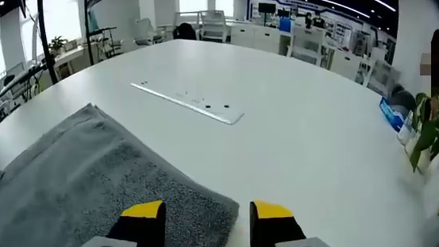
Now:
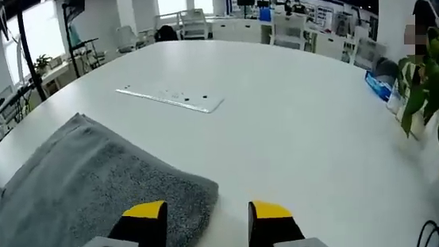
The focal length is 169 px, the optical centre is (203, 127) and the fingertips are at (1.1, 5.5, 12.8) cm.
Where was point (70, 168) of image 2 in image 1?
[78, 164]
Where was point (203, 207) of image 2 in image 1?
[224, 227]
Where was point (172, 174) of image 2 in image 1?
[192, 188]
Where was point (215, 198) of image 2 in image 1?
[234, 218]
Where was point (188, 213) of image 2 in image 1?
[206, 230]
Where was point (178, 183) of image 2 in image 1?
[198, 199]
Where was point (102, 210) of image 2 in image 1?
[112, 216]
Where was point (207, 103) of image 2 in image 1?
[228, 114]
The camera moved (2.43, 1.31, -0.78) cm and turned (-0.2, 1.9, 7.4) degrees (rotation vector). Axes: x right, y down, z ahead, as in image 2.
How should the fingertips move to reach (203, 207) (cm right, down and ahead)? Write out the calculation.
Same point in image 1: (224, 227)
Lens distortion: too large to triangulate
Estimated depth ≈ 13.6 cm
Right of the camera ≈ 0.0 cm
Down from the camera ≈ 7.1 cm
From the fingertips = (right, down, depth) − fingertips = (0.0, 7.1, 13.6) − (1.1, 5.5, 12.8) = (-1.1, 1.6, 0.8) cm
Between the fingers? maybe
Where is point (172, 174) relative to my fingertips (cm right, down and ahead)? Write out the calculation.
Same point in image 1: (192, 188)
Lens distortion: small
With the camera's turn undone = (192, 188) rotated by (0.2, -1.9, -7.4) degrees = (194, 189)
Disparity in x = 194 − 172 = 22 px
Pixels from centre = 194 − 203 = -9 px
Depth = (focal length × move right − pixels from centre × move ahead) / disparity = (169 × 2.43 − (-9) × (-0.78)) / 22 = (410.67 − 7.02) / 22 = 403.65 / 22 = 18.3 cm
Right of the camera ≈ -3.5 cm
Down from the camera ≈ 5.4 cm
From the fingertips = (right, down, depth) − fingertips = (-3.5, 5.4, 18.3) − (1.1, 5.5, 12.8) = (-4.6, -0.1, 5.5) cm
Between the fingers? no
